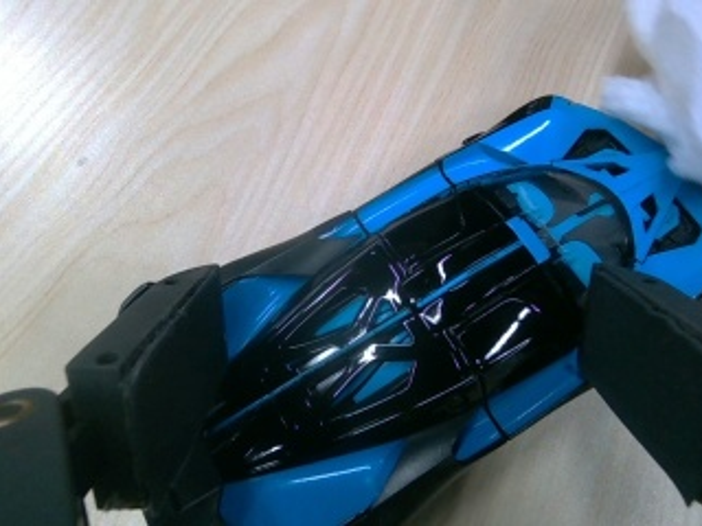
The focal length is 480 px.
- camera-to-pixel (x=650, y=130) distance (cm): 13
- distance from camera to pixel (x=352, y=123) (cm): 16
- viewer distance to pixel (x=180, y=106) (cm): 16
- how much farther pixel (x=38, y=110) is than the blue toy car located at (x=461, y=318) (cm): 7
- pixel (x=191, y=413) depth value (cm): 7
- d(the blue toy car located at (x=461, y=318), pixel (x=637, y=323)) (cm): 3
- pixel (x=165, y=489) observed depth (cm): 7
